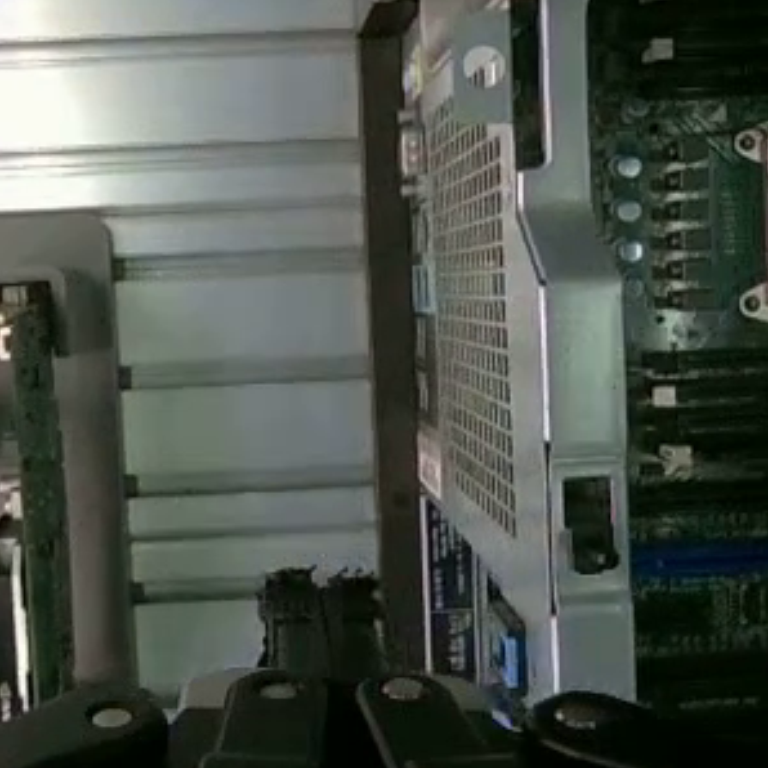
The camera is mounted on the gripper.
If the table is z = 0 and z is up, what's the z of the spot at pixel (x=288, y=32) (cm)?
0.0 centimeters
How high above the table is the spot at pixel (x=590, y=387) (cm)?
15.7 centimeters
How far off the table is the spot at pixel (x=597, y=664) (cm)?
15.6 centimeters
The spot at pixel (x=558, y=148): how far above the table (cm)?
14.2 centimeters
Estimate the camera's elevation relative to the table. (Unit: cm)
36.2 centimeters
